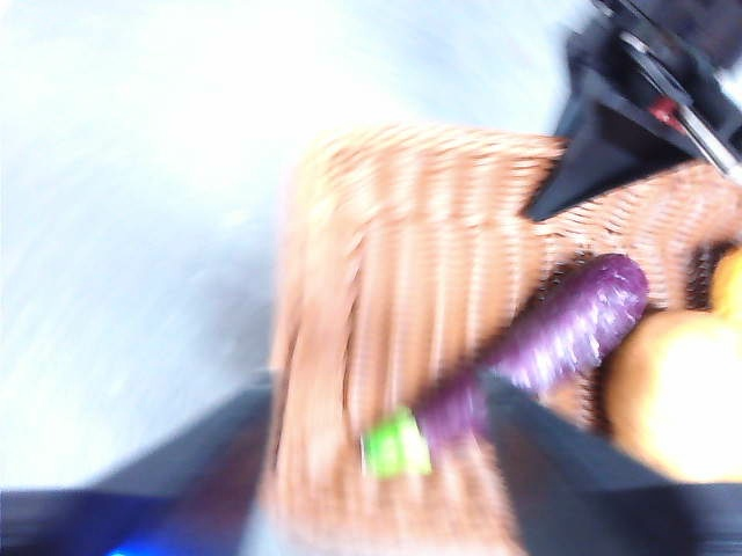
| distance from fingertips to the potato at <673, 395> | 20.5 centimetres |
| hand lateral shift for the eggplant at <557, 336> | Right: 9.0 centimetres |
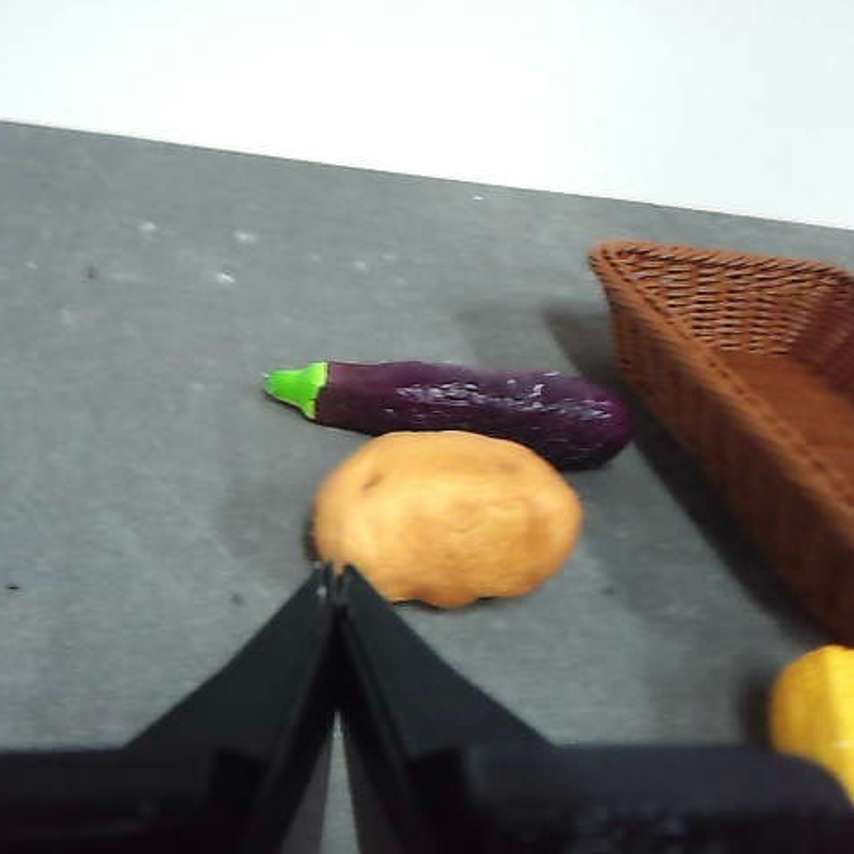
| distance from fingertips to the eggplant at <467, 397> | 24.2 centimetres |
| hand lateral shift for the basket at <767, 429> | Right: 17.0 centimetres |
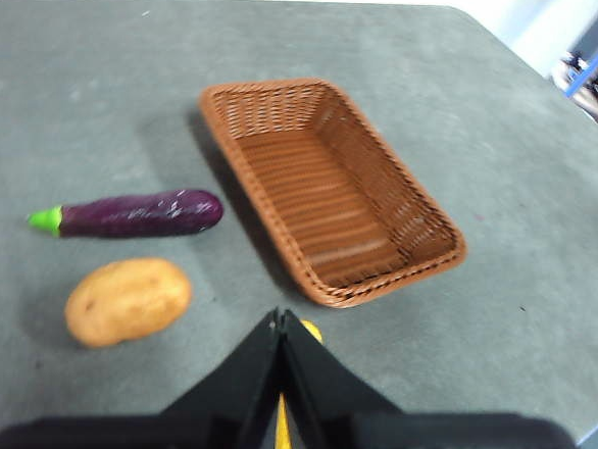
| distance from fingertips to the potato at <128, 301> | 23.9 centimetres |
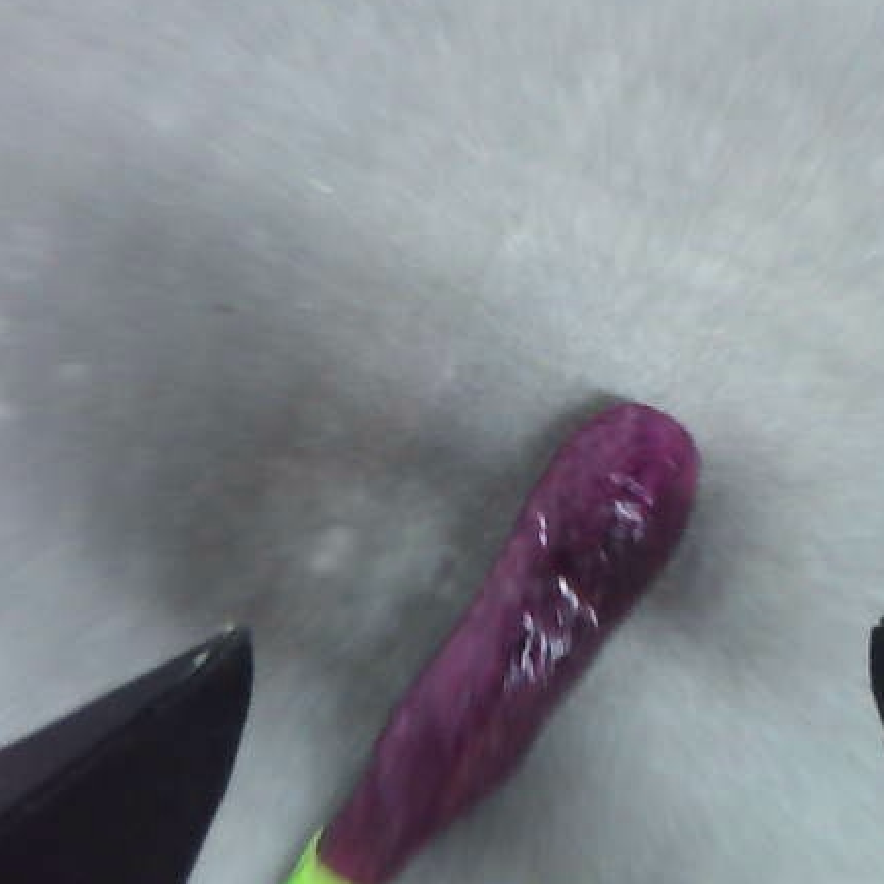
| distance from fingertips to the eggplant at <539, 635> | 11.0 centimetres |
